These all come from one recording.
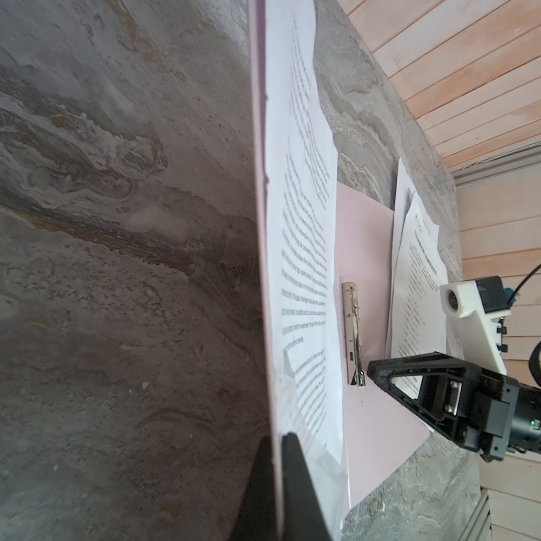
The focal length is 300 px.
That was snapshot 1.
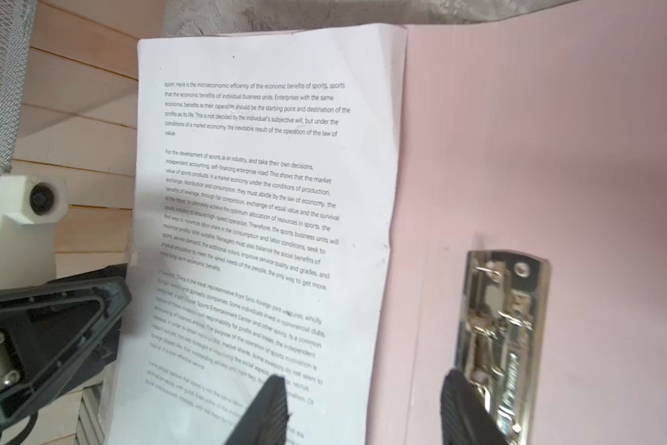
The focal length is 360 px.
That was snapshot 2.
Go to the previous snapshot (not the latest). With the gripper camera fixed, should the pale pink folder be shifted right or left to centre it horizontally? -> Left.
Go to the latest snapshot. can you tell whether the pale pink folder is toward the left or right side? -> Right.
